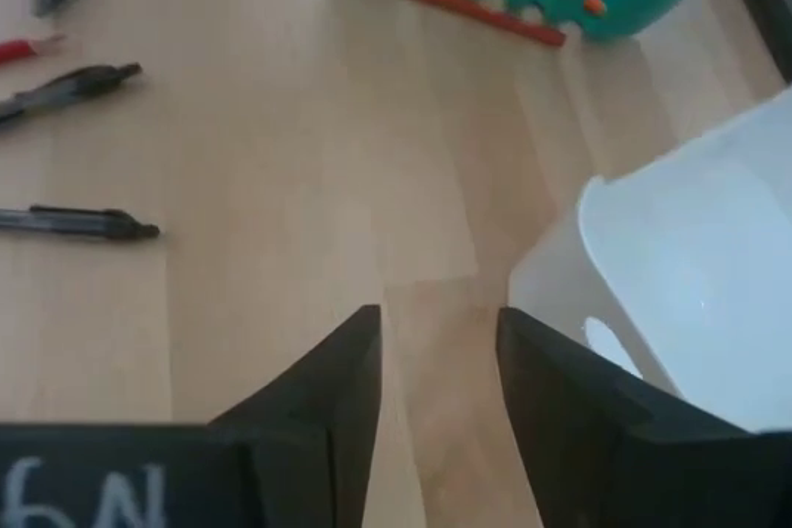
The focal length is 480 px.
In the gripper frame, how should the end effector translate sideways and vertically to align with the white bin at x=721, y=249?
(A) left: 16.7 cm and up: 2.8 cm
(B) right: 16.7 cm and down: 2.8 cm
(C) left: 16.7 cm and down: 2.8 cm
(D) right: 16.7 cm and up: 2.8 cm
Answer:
(B) right: 16.7 cm and down: 2.8 cm
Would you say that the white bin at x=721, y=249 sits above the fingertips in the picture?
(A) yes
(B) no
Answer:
(A) yes
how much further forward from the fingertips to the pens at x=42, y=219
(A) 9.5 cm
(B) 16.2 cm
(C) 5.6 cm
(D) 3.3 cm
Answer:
(A) 9.5 cm
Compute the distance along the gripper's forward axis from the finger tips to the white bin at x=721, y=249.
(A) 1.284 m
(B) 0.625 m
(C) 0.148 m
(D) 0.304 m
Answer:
(C) 0.148 m
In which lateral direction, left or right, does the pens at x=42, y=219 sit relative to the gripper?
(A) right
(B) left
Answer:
(B) left
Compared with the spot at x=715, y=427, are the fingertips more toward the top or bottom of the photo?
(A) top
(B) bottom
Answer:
(A) top
